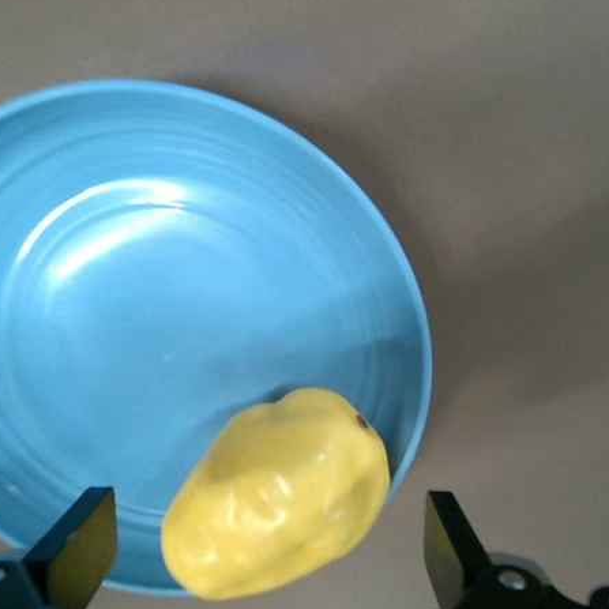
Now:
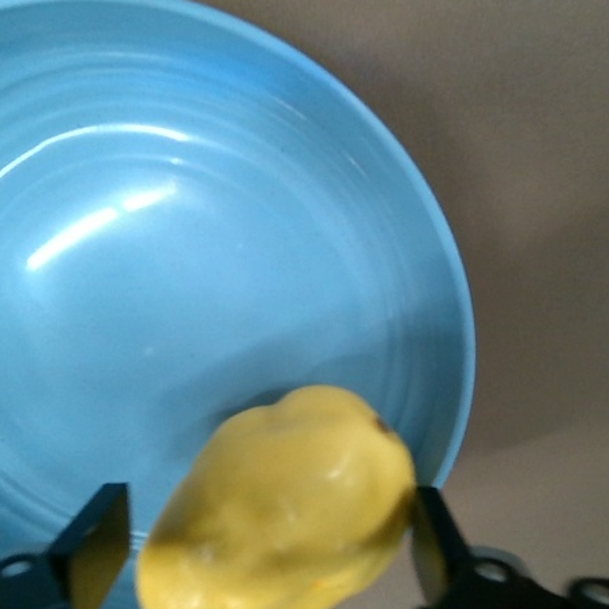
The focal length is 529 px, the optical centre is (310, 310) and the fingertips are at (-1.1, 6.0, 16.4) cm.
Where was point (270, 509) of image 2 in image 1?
[269, 483]
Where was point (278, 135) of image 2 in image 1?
[274, 186]
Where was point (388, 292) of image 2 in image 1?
[364, 312]
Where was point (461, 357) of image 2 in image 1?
[421, 364]
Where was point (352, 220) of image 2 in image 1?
[335, 255]
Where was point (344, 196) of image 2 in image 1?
[328, 236]
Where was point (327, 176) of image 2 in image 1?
[315, 220]
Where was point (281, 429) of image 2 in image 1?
[280, 422]
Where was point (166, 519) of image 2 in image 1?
[186, 491]
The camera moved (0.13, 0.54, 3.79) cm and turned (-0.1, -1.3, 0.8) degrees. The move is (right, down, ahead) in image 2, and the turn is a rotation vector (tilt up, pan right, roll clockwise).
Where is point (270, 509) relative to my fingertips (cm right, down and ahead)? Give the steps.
Match in image 1: (269, 483)
Lens distortion: small
With the camera's turn undone = (269, 483) rotated by (0.1, 1.3, -0.8) degrees = (283, 482)
Parallax in y = 482 − 509 = -27 px
Pixels from centre = 482 − 310 = 172 px
Depth = (focal length × move down − pixels from centre × move ahead) ÷ parallax = (529 × 0.54 − 172 × 3.79) ÷ (-27) = (285.66 − 651.88) ÷ (-27) = -366.22 ÷ (-27) = 13.6 cm
Right of the camera = (x − centre x) × depth ÷ focal length = (270 − 310) × 13.6 ÷ 529 = -1.0 cm
Down from the camera = (y − centre y) × depth ÷ focal length = (509 − 310) × 13.6 ÷ 529 = 5.1 cm
Offset = (right, down, depth) − fingertips = (-1.0, 5.1, 13.6) − (-1.1, 6.0, 16.4) = (0.1, -0.9, -2.8) cm
Is that point where the fingertips would close? maybe
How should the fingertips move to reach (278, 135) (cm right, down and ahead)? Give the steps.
Match in image 1: (274, 186)
Lens distortion: small
With the camera's turn undone = (274, 186) rotated by (0.1, 1.3, -0.8) degrees = (284, 186)
Parallax in y = 186 − 135 = 51 px
Pixels from centre = 186 − 310 = -124 px
Depth = (focal length × move down − pixels from centre × move ahead) ÷ parallax = (529 × 0.54 − (-124) × 3.79) ÷ 51 = (285.66 − (-469.96)) ÷ 51 = 755.62 ÷ 51 = 14.8 cm
Right of the camera = (x − centre x) × depth ÷ focal length = (278 − 310) × 14.8 ÷ 529 = -0.9 cm
Down from the camera = (y − centre y) × depth ÷ focal length = (135 − 310) × 14.8 ÷ 529 = -4.9 cm
Offset = (right, down, depth) − fingertips = (-0.9, -4.9, 14.8) − (-1.1, 6.0, 16.4) = (0.2, -10.9, -1.6) cm
Is that point where the fingertips would close? no
